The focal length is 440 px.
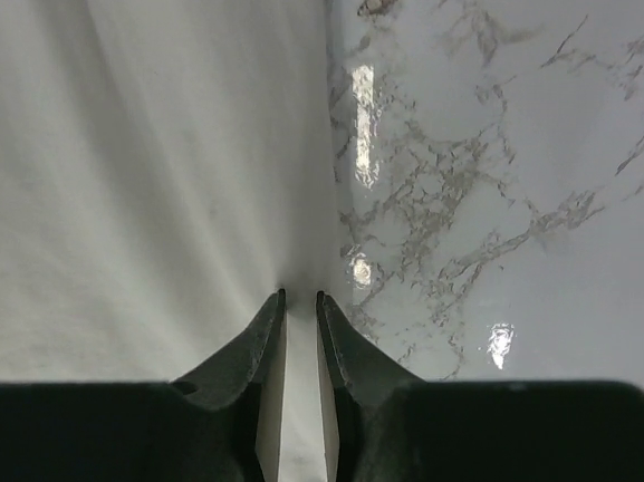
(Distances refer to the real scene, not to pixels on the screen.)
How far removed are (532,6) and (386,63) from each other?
0.043 metres

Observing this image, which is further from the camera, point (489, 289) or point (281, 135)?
point (489, 289)

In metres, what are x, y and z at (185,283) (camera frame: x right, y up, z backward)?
(-0.051, -0.016, -0.162)

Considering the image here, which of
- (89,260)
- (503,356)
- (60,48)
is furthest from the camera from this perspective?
(503,356)

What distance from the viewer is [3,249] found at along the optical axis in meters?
0.153

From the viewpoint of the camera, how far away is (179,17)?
0.395 feet

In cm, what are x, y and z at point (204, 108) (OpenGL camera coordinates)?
(-3.6, 4.0, -13.2)

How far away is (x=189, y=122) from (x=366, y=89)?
0.055m

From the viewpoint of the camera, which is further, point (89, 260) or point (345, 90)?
point (89, 260)

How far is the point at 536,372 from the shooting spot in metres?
0.187

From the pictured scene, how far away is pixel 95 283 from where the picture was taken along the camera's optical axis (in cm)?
16.0

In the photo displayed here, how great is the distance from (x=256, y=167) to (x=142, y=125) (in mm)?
38

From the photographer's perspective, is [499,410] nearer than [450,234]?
Yes

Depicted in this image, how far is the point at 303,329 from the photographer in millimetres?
173

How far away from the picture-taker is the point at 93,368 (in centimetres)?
17.6

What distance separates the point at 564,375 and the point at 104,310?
192mm

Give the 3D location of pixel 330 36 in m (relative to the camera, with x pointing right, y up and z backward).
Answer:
(0.003, 0.059, -0.126)

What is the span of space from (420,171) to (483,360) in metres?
0.089

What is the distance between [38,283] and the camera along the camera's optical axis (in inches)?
6.27

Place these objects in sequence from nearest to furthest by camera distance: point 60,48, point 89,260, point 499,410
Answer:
point 499,410
point 60,48
point 89,260

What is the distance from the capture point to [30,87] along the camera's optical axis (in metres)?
0.130

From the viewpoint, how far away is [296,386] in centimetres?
18.5

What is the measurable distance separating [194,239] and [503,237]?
110mm
